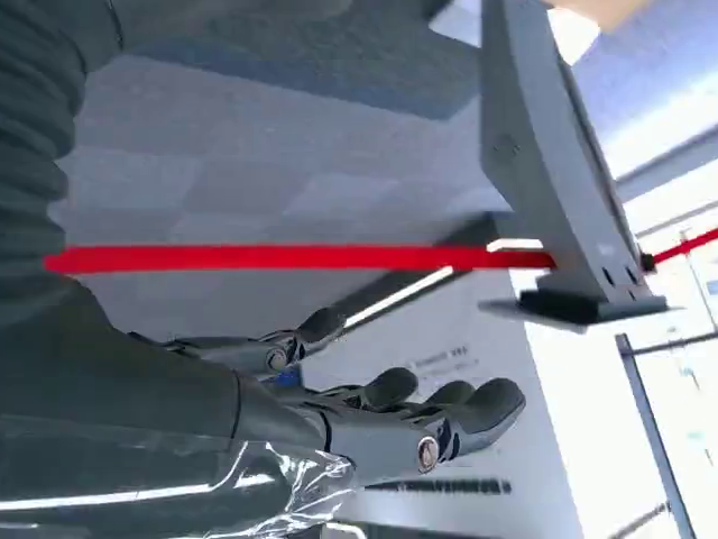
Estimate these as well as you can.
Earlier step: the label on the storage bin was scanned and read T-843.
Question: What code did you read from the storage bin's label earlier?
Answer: The storage bin's label read T-843.

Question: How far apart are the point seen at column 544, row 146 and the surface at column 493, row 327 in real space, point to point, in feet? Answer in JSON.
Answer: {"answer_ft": 7.1}

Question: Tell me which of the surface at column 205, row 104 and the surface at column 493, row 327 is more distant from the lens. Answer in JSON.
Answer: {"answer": "surface at column 493, row 327"}

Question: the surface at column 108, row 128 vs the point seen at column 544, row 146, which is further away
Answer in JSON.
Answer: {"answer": "surface at column 108, row 128"}

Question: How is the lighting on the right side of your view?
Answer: Very bright and overexposed.

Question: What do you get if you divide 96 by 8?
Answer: 96 divided by 8 is 12.

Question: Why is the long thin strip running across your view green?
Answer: It isn't green; the long thin strip is red.

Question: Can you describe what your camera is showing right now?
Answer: A dark grey robotic hand with its fingers extended is in front of me, with a red strip running across the view to a grey angled part, and a bright window area on the right.

